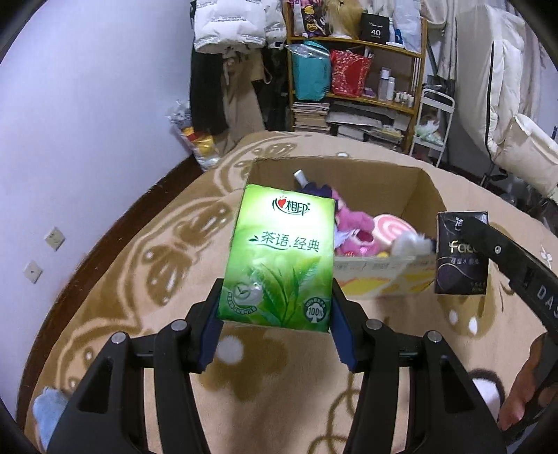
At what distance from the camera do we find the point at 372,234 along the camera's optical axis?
247 mm

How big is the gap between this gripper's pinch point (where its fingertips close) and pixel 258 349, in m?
0.140

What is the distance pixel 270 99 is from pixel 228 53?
0.394 metres

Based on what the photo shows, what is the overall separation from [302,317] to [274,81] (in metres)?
1.297

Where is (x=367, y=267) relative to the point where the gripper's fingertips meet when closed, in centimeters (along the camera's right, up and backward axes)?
(8.4, -0.1, -5.2)

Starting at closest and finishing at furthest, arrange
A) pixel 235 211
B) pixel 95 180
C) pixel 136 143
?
pixel 235 211 → pixel 95 180 → pixel 136 143

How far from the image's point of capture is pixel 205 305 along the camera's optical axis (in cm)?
8.9

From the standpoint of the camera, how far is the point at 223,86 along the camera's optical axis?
0.886m

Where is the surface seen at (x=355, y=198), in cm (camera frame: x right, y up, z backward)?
(11.8, 4.5, -30.5)

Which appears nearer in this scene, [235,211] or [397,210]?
[397,210]

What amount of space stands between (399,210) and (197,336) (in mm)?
347

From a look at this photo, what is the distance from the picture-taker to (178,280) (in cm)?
29.2

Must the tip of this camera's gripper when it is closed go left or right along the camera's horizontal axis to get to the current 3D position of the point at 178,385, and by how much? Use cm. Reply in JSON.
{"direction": "left", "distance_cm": 2.8}

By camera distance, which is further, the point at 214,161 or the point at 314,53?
the point at 214,161

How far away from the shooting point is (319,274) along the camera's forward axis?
0.100 metres

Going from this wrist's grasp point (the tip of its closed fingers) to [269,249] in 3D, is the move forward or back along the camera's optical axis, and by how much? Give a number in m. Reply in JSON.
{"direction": "back", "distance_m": 0.029}

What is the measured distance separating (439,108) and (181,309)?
126.7 cm

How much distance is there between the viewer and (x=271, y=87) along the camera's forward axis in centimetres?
105.2

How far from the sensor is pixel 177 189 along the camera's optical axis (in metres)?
1.232

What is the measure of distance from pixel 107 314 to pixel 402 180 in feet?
1.645

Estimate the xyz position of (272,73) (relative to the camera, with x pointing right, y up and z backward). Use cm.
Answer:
(-2.1, 89.1, -101.5)

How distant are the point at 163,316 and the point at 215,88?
3.363 feet

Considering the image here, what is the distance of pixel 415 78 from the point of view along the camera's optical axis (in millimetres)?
755

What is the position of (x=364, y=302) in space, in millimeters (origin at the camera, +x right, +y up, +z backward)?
(114, -97, -251)

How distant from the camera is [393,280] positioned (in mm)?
207

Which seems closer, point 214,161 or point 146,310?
point 146,310

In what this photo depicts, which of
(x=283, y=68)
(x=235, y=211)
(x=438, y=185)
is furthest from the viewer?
(x=283, y=68)
